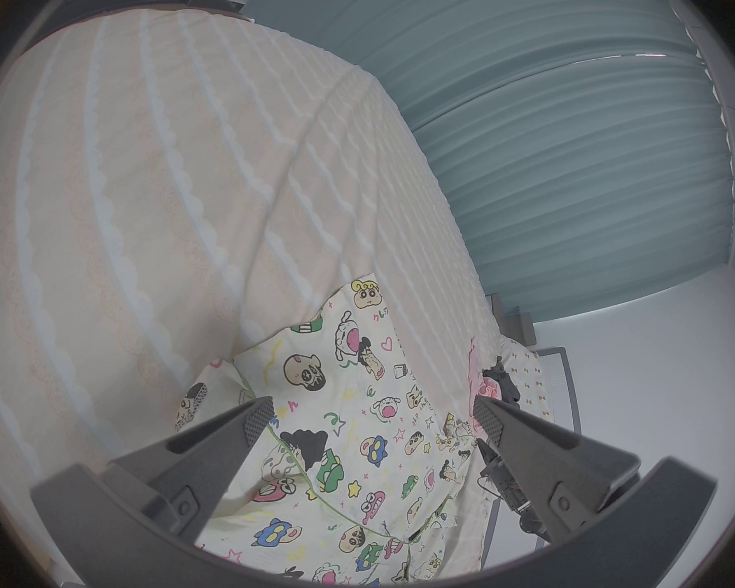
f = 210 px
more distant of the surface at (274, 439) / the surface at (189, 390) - the surface at (274, 439)
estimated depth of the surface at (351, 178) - 36.1 cm
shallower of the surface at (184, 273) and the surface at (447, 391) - the surface at (184, 273)
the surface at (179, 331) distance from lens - 13.0 cm
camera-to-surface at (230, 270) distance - 16.6 cm
